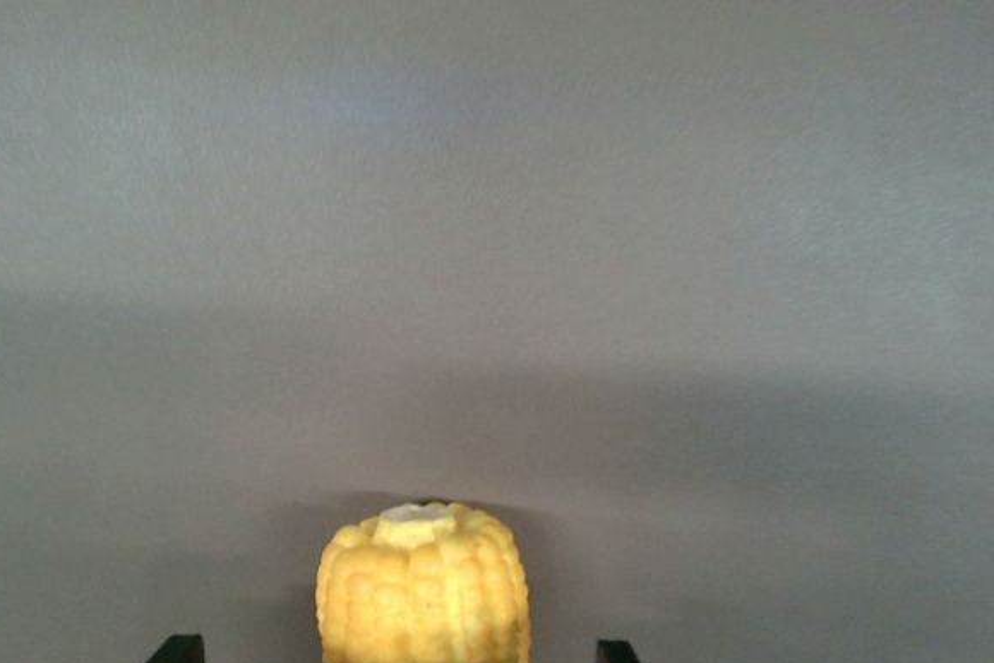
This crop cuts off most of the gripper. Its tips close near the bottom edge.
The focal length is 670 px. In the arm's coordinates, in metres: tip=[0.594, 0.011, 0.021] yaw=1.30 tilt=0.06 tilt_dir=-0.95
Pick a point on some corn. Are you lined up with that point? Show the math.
Corn: at (425, 634)
Going straight down, the gripper lands at: (406, 655)
Offset right in the image ≈ 0.006 m
Offset up in the image ≈ 0.014 m
Image right, in the arm's axes = (cos(yaw), sin(yaw)) = (cos(1.30), sin(1.30)) = (0.267, 0.964)
Image up, in the arm's axes = (-sin(yaw), cos(yaw)) = (-0.964, 0.267)
Move = offset right × image right + offset up × image up = 0.006 × (0.267, 0.964) + 0.014 × (-0.964, 0.267) = (-0.012, 0.010) m
Goal = tip + move = (0.594, 0.011) + (-0.012, 0.010) = (0.582, 0.021) m
Distance to move = √((-0.012)² + 0.010²) = 0.016 m
Lined up (within 0.02 m)? 0.016 < 0.02, so yes
